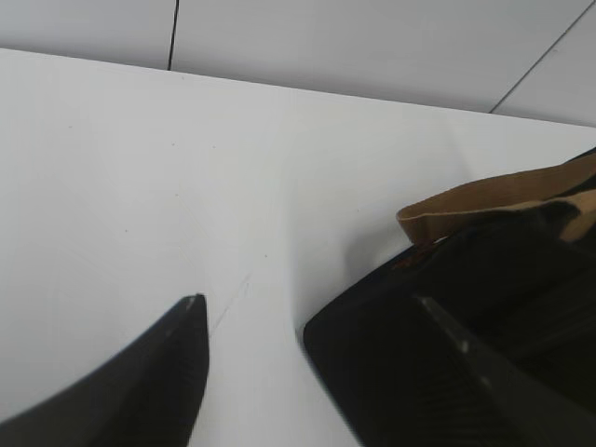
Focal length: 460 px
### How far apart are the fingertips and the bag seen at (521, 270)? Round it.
0.10m.

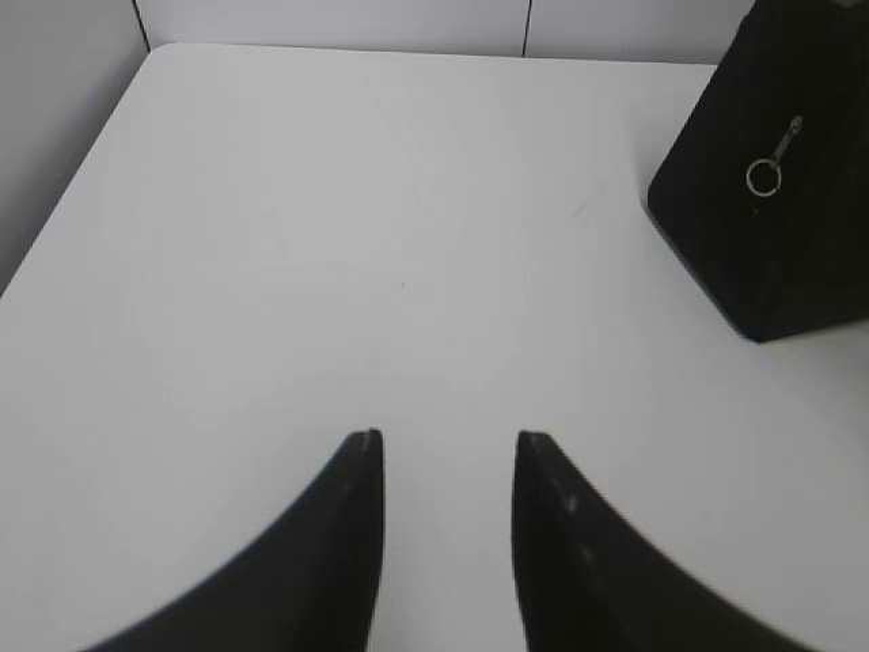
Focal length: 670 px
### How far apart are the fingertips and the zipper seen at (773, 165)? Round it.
0.35m.

